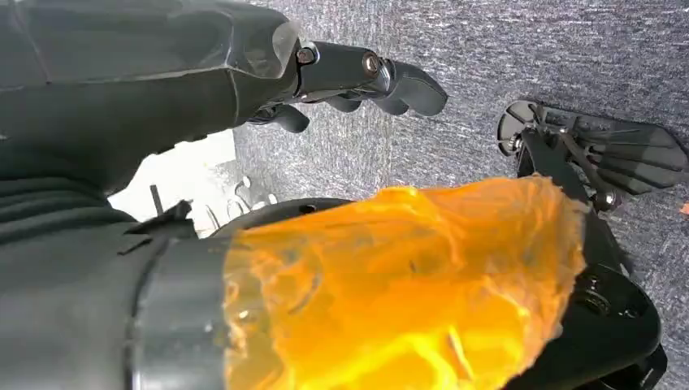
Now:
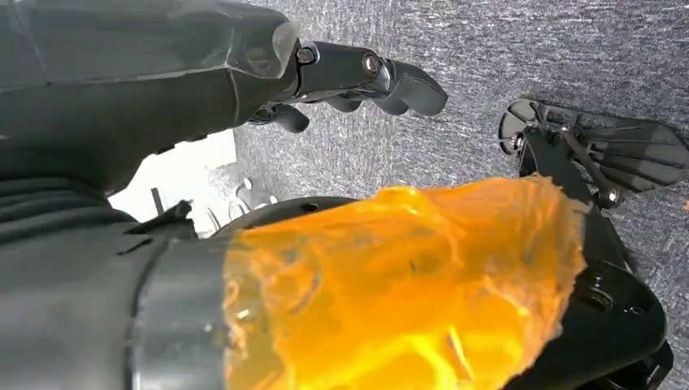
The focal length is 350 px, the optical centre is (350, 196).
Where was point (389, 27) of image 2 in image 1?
[389, 26]
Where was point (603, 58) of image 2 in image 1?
[602, 60]
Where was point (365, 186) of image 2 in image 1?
[363, 185]
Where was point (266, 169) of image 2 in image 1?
[265, 167]
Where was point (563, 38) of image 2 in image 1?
[562, 40]
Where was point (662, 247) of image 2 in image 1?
[658, 249]
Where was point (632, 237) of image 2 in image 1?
[629, 239]
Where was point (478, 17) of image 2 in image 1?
[478, 18]
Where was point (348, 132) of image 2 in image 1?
[347, 131]
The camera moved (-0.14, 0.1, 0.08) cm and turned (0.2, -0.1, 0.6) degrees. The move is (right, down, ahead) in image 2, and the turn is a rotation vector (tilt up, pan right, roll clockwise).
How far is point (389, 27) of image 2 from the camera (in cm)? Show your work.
In image 1: (389, 26)
Lens distortion: small
Corrected for the turn = (389, 26) rotated by (-0.2, 0.1, -0.6) degrees = (388, 27)
Shift in x = 388 − 389 = -1 px, too small to triangulate
Estimated depth ≈ 76.3 cm
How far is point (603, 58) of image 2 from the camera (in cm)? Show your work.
In image 1: (602, 60)
Lens distortion: small
Corrected for the turn = (602, 60) rotated by (-0.2, 0.1, -0.6) degrees = (601, 59)
Shift in x = 601 − 603 = -2 px, too small to triangulate
Estimated depth ≈ 50.0 cm
